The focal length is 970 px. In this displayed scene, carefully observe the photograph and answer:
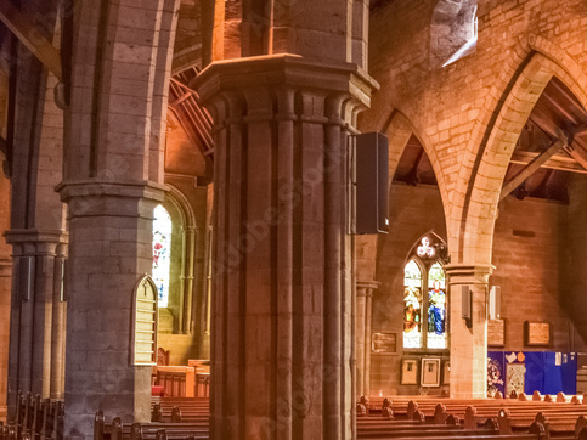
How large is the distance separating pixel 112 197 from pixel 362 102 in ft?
13.5

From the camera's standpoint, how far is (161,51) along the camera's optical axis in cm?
1001

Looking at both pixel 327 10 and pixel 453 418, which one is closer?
pixel 327 10

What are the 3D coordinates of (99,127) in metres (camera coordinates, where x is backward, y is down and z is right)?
(-9.79, -0.92, -1.90)

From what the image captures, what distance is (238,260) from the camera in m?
5.80

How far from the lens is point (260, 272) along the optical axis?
18.8 feet

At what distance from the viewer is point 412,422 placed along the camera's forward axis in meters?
9.45

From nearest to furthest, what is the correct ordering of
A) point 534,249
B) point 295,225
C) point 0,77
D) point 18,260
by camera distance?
point 295,225 < point 18,260 < point 0,77 < point 534,249

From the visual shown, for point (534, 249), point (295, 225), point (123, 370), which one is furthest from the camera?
point (534, 249)

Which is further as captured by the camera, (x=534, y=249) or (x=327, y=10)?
(x=534, y=249)

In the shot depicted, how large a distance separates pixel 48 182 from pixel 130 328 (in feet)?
14.7

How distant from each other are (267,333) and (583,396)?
9.48 m

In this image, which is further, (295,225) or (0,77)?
(0,77)

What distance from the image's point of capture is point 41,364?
13212mm

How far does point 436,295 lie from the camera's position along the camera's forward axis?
22829mm

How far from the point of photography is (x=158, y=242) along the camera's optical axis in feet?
76.7

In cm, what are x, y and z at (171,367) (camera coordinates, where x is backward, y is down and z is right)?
(-2114, 315, -257)

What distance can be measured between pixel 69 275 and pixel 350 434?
460 cm

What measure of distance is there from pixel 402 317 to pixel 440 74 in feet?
23.6

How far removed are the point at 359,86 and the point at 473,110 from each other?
32.6ft

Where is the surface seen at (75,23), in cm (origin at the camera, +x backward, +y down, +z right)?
(-1033, -204, -224)

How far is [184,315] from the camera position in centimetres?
2309

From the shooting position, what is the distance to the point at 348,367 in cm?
582
